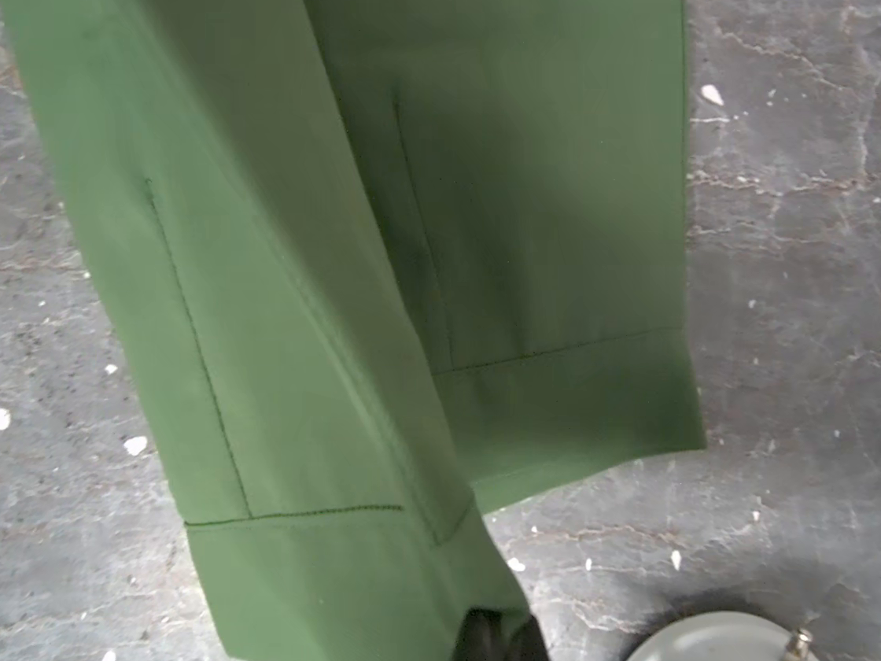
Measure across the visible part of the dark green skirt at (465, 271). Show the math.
Physical size ≈ 20.6 cm
Edges: (97, 289), (682, 261)
Size in the image = √((682 - 97)² + (289 - 261)²) = 586 px
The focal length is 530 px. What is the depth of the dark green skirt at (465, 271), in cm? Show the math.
Depth = focal length · physical size / size in the image = 530 · 20.6 / 586 = 18.6 cm
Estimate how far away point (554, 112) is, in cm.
19.2
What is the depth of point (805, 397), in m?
0.196
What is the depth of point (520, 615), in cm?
9.2
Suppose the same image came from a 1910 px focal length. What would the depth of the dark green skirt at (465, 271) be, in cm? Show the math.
Depth = focal length · physical size / size in the image = 1910 · 20.6 / 586 = 67.1 cm
